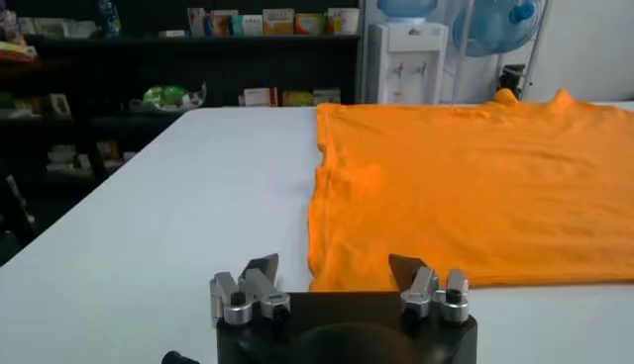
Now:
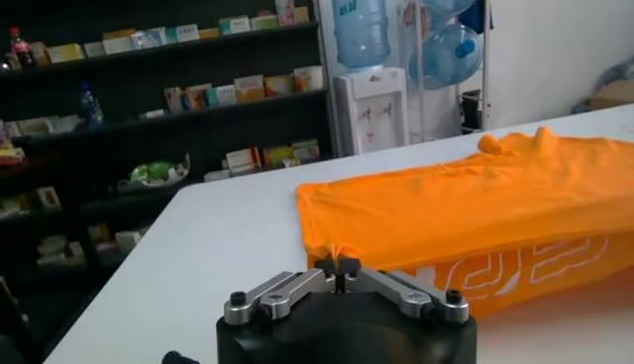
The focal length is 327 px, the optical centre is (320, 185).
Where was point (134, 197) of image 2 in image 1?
[145, 119]
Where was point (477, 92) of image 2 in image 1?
[521, 67]
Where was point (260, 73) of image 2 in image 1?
[291, 7]
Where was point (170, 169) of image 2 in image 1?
[185, 96]
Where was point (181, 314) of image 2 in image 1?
[167, 238]
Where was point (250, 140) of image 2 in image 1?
[270, 80]
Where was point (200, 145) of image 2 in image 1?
[218, 76]
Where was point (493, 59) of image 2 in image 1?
[548, 33]
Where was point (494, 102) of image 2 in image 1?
[537, 83]
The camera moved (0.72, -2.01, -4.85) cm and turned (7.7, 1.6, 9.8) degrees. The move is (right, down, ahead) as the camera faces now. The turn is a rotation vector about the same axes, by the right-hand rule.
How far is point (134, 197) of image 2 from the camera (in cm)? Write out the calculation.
Same point in image 1: (145, 119)
Lens distortion: small
With the camera's turn undone = (145, 119) rotated by (-7.7, -1.6, -9.8) degrees = (130, 194)
Parallax in x = 130 - 134 = -4 px, too small to triangulate
Depth by eye ≈ 169.2 cm
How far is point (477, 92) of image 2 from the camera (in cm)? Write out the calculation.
Same point in image 1: (521, 67)
Lens distortion: small
With the camera's turn undone = (521, 67) rotated by (-7.7, -1.6, -9.8) degrees = (482, 87)
Parallax in x = 482 - 477 = 5 px, too small to triangulate
Depth by eye ≈ 188.3 cm
